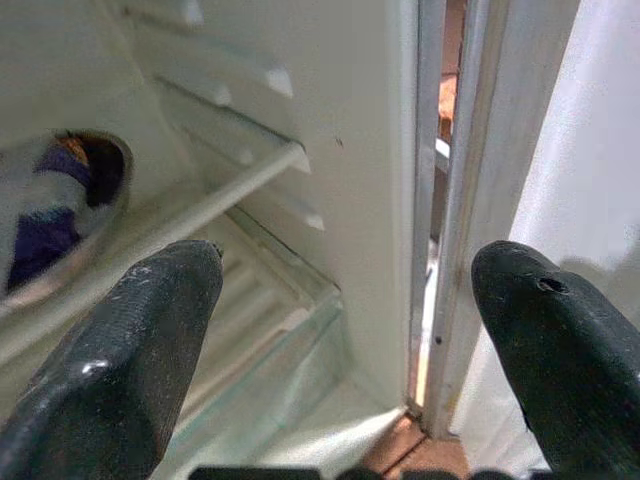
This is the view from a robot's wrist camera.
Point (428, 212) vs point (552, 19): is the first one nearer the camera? No
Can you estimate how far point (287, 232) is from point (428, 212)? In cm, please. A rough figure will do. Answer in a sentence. The straight-line distance between point (428, 212) and point (287, 232) is 20 centimetres.
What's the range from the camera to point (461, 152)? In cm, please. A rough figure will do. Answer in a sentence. Point (461, 152) is at a depth of 19 centimetres.
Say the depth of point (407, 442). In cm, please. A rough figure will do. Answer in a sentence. Looking through the camera, point (407, 442) is about 57 centimetres away.
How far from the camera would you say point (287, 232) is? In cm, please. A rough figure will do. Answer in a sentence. Point (287, 232) has a depth from the camera of 42 centimetres.
